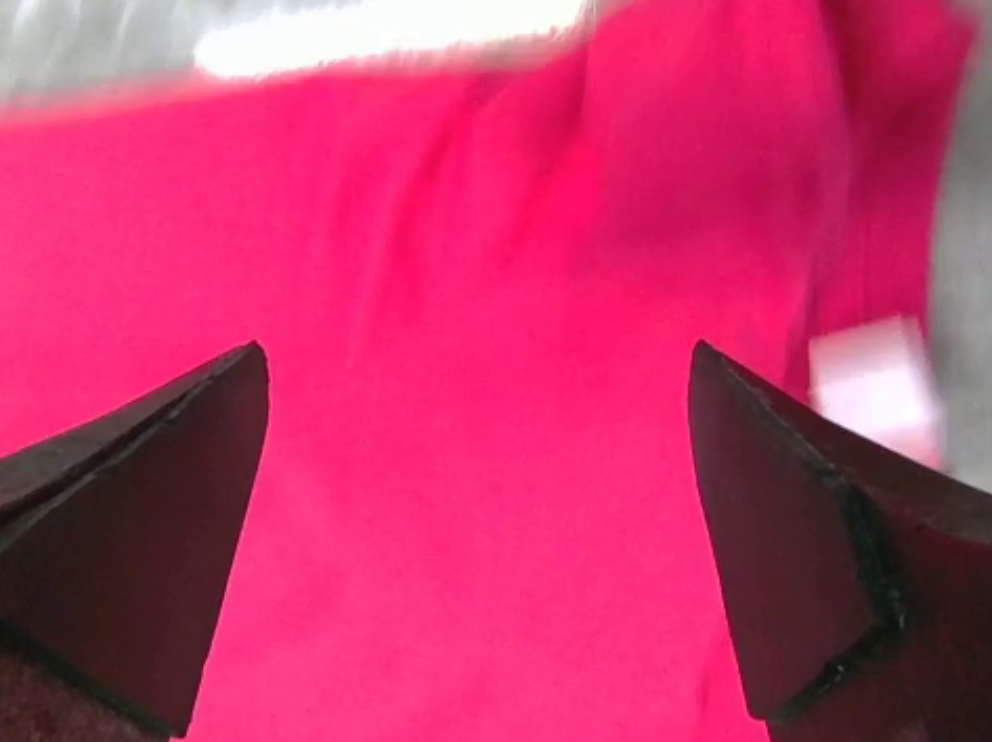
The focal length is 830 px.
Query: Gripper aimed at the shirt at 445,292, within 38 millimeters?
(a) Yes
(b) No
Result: b
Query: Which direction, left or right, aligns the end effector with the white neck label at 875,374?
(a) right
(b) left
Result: a
